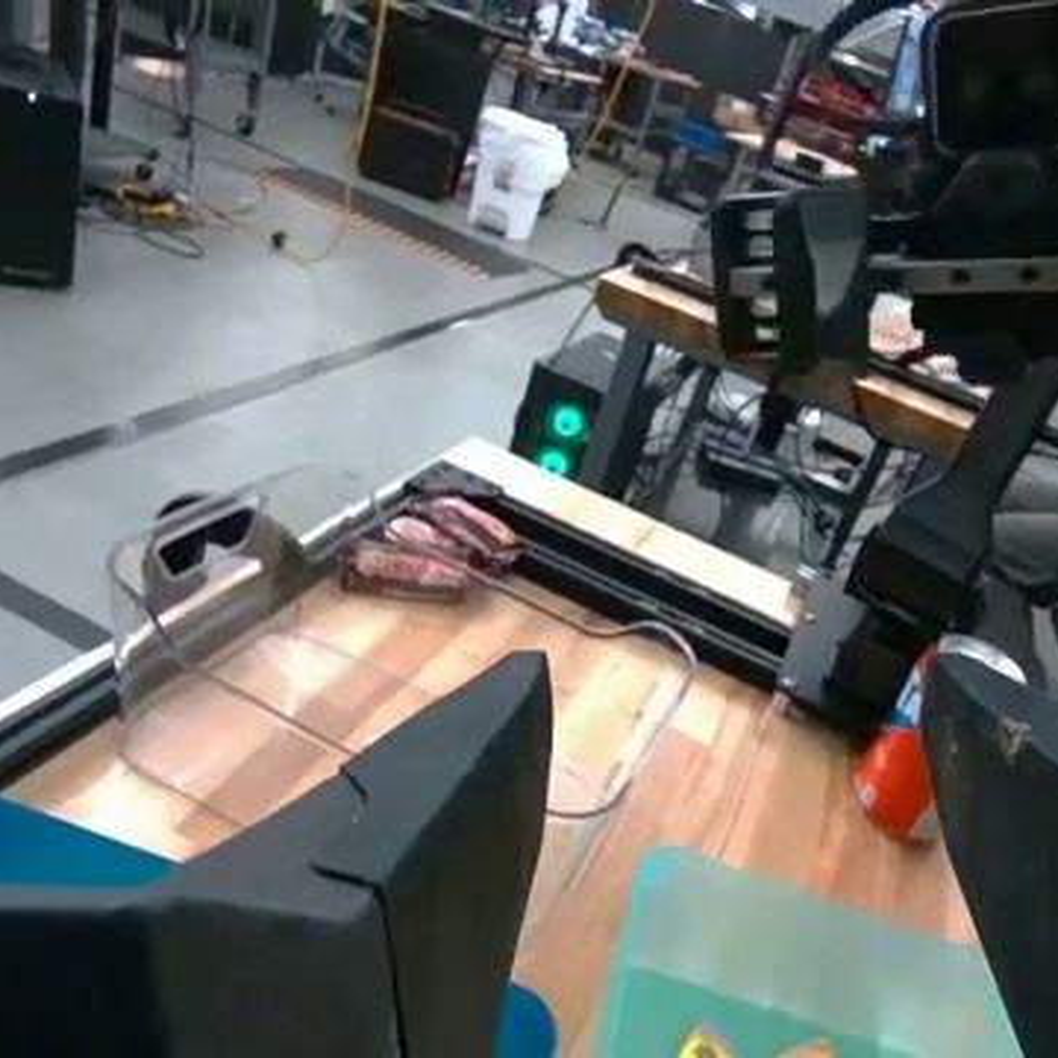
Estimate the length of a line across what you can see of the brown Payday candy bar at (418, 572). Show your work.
True size: about 8.3 cm
Opposite edges: (342, 562), (467, 580)
Apparent size = sqrt((467 - 342)^2 + (580 - 562)^2) = 126 px
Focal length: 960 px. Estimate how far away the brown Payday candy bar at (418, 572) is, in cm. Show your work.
Distance from the camera = focal length * true size / apparent size = 960 * 8.3 / 126 = 63.2 cm
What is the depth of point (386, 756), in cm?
7.7
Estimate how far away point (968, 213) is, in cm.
29.3
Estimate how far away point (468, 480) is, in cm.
78.6
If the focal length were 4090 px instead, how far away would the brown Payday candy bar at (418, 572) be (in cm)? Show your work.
Distance from the camera = focal length * true size / apparent size = 4090 * 8.3 / 126 = 269.4 cm
